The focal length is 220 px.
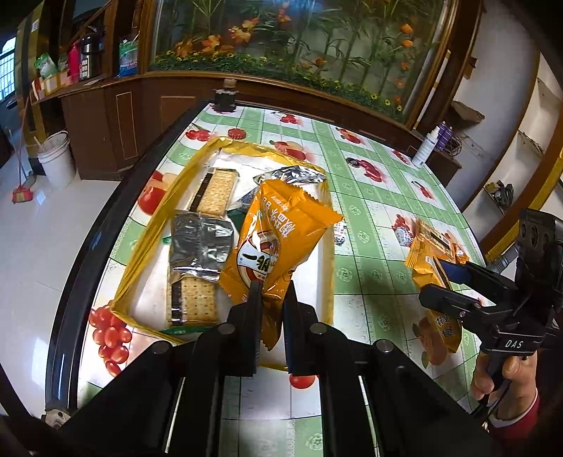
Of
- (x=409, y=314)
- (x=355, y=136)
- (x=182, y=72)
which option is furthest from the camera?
(x=182, y=72)

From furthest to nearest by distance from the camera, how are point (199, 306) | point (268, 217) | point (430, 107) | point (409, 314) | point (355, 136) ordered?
point (430, 107) → point (355, 136) → point (409, 314) → point (199, 306) → point (268, 217)

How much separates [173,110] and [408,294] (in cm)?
141.7

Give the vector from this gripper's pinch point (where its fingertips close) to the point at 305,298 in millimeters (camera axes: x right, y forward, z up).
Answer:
(38, 94, -39)

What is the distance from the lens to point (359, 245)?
0.299 meters

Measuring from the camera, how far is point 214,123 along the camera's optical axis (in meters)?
0.454

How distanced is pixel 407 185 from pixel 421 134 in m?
1.301

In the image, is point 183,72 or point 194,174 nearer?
point 194,174

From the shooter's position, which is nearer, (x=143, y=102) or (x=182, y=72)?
(x=182, y=72)

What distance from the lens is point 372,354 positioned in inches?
2.53

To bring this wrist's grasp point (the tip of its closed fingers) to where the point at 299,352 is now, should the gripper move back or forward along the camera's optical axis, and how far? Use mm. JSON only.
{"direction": "back", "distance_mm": 61}

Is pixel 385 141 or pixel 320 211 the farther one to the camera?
pixel 385 141

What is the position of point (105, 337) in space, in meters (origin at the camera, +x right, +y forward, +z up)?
(-0.158, 0.143, -0.102)

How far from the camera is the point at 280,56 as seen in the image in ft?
3.165

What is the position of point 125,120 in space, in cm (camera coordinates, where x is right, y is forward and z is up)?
(-91.4, 100.9, 69.7)

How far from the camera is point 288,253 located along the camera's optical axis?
0.094 meters

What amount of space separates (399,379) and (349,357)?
2.0cm

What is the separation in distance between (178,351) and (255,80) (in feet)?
4.184

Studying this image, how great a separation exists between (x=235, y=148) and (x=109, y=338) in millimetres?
312

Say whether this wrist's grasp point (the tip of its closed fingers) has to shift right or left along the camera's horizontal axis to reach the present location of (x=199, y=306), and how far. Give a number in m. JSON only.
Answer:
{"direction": "left", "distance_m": 0.063}

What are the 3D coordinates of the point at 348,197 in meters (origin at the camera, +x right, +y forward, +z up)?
(0.138, 0.369, 0.060)

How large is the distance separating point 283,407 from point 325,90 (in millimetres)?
1419

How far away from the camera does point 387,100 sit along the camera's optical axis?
1.123 meters

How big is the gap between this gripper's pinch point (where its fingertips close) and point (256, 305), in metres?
0.036

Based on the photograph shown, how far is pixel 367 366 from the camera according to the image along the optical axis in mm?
64

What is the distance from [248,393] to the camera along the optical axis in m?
0.151

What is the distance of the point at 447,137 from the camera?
1080mm
